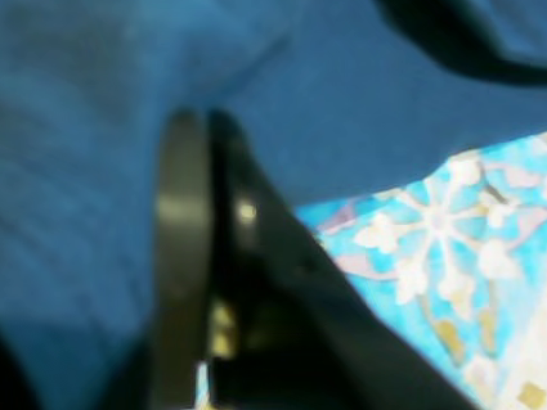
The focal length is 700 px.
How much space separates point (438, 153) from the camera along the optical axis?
0.774 ft

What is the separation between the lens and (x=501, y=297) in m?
0.247

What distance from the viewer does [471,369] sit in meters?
0.240

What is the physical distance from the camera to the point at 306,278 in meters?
0.087

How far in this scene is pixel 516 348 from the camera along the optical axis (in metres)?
0.246

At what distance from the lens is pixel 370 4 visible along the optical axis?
23.0 centimetres

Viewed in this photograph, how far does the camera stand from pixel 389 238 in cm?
23.8

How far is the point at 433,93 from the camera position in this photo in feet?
0.765

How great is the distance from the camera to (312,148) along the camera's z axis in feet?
0.710
